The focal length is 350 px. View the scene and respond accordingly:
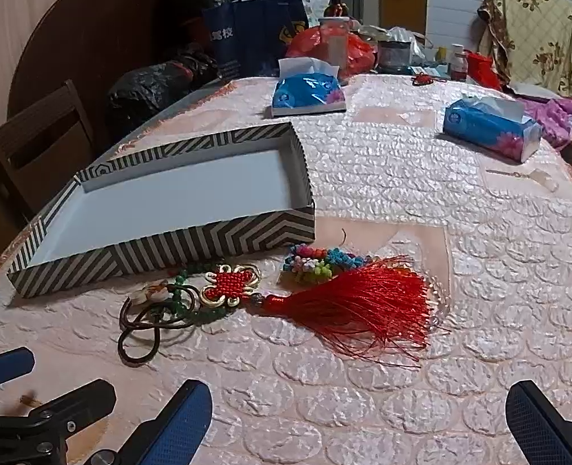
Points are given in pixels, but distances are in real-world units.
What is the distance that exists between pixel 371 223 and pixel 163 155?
1.024ft

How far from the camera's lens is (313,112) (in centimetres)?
60.9

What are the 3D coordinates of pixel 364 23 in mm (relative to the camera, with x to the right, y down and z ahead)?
(525, -1677, 2380)

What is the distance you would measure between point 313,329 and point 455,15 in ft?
9.75

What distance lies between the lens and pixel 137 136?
2.124 feet

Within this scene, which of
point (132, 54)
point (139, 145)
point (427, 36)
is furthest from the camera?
point (427, 36)

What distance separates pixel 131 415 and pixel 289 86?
1.869 ft

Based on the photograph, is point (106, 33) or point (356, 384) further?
point (106, 33)

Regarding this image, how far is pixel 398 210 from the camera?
329 mm

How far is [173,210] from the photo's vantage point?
1.253ft

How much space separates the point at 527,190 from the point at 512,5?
106.90 inches

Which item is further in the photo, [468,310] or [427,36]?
[427,36]

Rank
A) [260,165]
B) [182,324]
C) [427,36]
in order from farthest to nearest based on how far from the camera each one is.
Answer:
1. [427,36]
2. [260,165]
3. [182,324]

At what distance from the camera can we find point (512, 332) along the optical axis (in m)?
0.20

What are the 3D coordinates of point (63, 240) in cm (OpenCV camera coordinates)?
(-28.2, -0.1, 37.9)

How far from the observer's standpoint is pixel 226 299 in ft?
0.82

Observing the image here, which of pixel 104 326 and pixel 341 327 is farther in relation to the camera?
pixel 104 326

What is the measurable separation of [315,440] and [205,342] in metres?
0.10

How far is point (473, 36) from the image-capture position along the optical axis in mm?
2246

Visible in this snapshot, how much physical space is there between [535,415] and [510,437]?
0.11 m

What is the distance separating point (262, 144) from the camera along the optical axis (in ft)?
1.55

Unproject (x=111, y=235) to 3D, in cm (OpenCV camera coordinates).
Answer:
(-19.9, -0.4, 36.5)

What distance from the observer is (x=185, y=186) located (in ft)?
1.40
